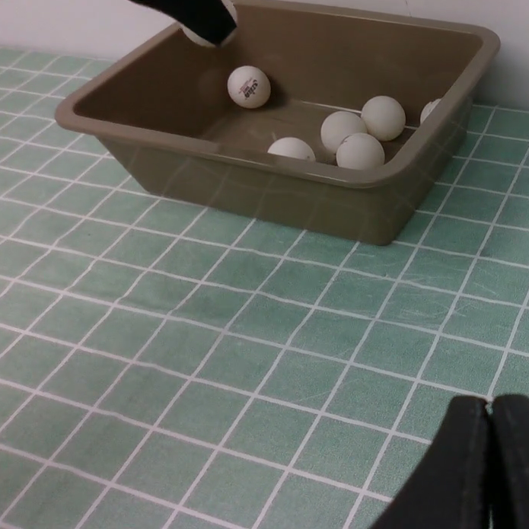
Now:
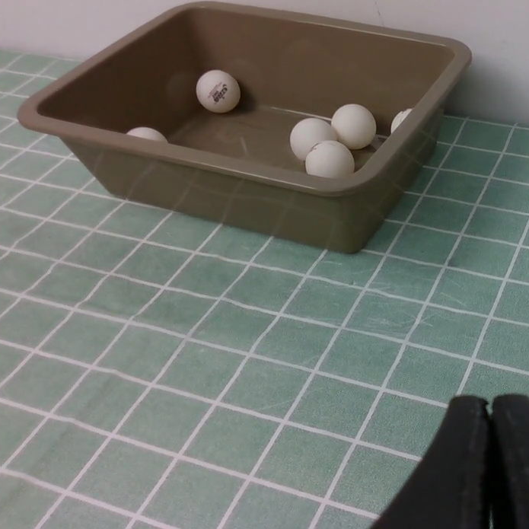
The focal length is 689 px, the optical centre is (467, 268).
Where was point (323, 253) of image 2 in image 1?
[355, 245]
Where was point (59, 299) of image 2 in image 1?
[100, 295]
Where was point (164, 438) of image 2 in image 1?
[204, 431]
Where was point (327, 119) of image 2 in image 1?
[357, 111]
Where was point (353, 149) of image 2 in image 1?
[383, 141]
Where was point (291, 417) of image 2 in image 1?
[327, 408]
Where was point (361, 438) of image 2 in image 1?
[397, 429]
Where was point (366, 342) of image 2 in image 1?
[400, 333]
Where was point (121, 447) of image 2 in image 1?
[162, 440]
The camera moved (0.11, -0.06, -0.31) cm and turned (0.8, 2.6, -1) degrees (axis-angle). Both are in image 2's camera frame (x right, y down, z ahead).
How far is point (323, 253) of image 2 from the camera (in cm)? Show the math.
Match in image 1: (355, 245)
Lens distortion: small
Corrected for the turn = (355, 245) rotated by (-0.8, -2.6, 1) degrees = (323, 252)
Shift in y = 252 - 253 = -1 px, too small to triangulate
Depth by eye ≈ 54.0 cm
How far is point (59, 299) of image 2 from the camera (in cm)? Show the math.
Match in image 1: (100, 295)
Lens distortion: small
Corrected for the turn = (100, 295) rotated by (-0.8, -2.6, 1) degrees = (58, 299)
Shift in x = 58 - 59 = -1 px, too small to triangulate
Depth by eye ≈ 51.0 cm
